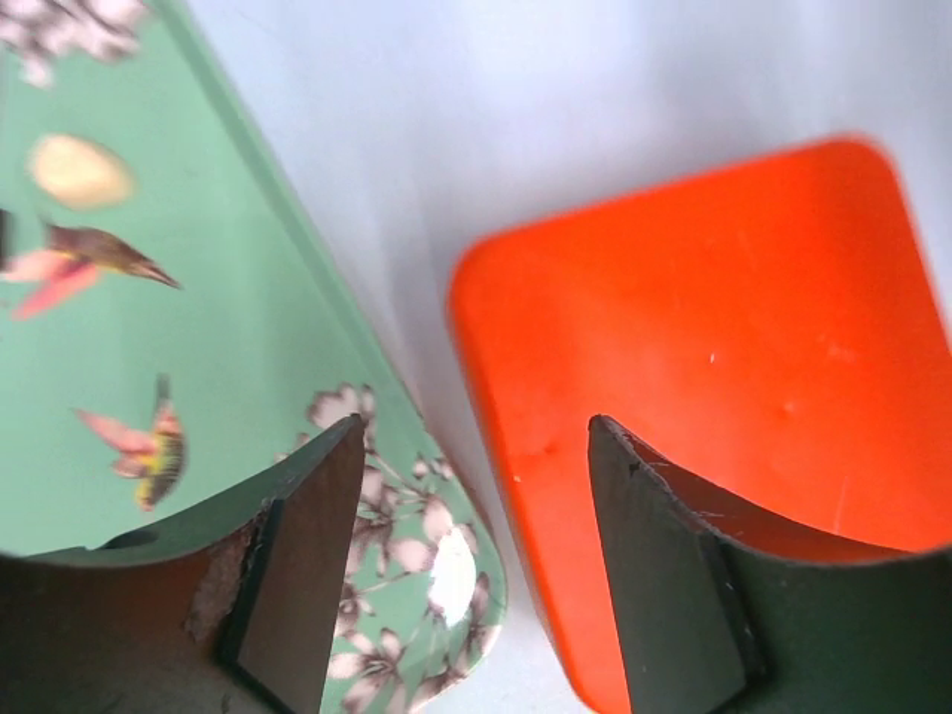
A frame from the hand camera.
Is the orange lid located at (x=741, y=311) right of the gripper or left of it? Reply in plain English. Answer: The lateral correction needed for the orange lid located at (x=741, y=311) is to the right.
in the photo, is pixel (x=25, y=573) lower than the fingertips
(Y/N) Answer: Y.
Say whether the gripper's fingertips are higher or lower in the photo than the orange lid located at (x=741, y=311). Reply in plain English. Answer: The gripper's fingertips are lower in the photo.
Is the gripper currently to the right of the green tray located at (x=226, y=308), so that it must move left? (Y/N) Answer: Y
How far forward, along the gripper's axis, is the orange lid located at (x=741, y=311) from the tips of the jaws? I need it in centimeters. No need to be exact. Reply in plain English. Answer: The remaining forward travel before the fingers are even with the orange lid located at (x=741, y=311) is 7 cm.
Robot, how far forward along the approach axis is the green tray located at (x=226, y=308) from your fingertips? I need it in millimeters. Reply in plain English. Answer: The gripper's remaining advance to be level with the green tray located at (x=226, y=308) is 99 mm.
